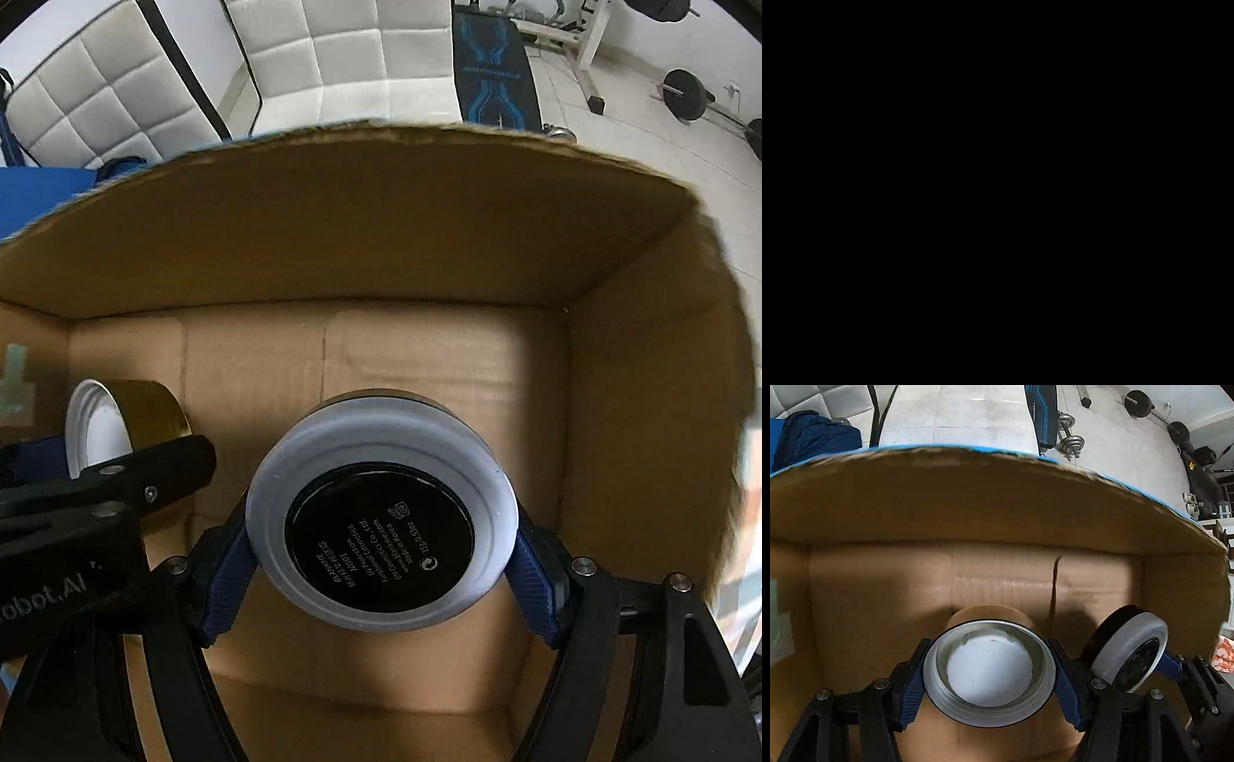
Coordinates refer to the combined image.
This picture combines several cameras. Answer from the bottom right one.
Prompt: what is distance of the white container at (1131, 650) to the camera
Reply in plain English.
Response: In this image, the depth of the white container at (1131, 650) is roughly 104 mm.

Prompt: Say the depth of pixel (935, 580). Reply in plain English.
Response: The scene depth at pixel (935, 580) is 145 mm.

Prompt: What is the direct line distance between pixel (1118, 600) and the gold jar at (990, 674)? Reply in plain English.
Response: The 3D distance between pixel (1118, 600) and the gold jar at (990, 674) comes to 161 mm.

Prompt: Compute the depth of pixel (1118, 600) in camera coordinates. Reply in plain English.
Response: The distance from the camera to pixel (1118, 600) is 192 mm.

